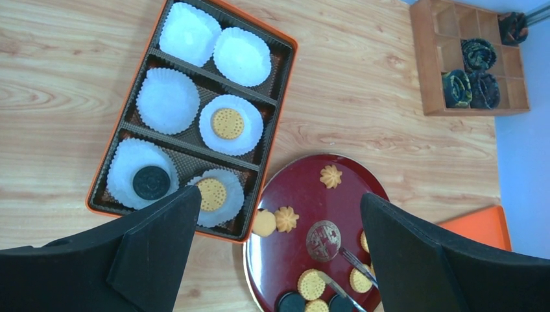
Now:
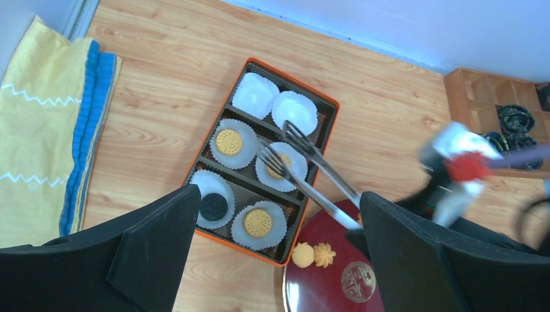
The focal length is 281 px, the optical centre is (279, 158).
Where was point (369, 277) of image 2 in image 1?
[334, 235]
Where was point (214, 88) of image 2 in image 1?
[132, 24]
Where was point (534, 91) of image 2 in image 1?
[496, 23]
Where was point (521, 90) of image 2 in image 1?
[483, 21]
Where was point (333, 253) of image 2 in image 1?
[296, 216]
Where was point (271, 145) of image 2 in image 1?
[217, 100]
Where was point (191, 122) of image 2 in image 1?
[104, 74]
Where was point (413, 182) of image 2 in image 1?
[377, 130]
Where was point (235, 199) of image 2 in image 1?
[177, 170]
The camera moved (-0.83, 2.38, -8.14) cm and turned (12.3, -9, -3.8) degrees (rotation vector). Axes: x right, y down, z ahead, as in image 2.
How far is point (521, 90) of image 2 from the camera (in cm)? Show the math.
Same point in image 1: (483, 21)
Lens distortion: small
Without the rotation = (483, 21) rotated by (-12.3, 9, 3.8) degrees = (547, 92)
Shift in x = 547 - 521 = 26 px
Pixels from centre = 547 - 279 = 268 px
Depth = (focal length * move right - pixels from centre * move ahead) / shift = (281 * (-0.83) - 268 * (-8.14)) / 26 = (-233.23 - (-2181.52)) / 26 = 1948.29 / 26 = 74.9 cm
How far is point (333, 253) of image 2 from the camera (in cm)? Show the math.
Same point in image 1: (296, 216)
Lens distortion: small
Without the rotation = (296, 216) rotated by (-12.3, 9, 3.8) degrees = (338, 288)
Shift in y = 288 - 253 = 35 px
Pixels from centre = 288 - 158 = 130 px
Depth = (focal length * move down - pixels from centre * move ahead) / shift = (281 * 2.38 - 130 * (-8.14)) / 35 = (668.78 - (-1058.2)) / 35 = 1726.98 / 35 = 49.3 cm
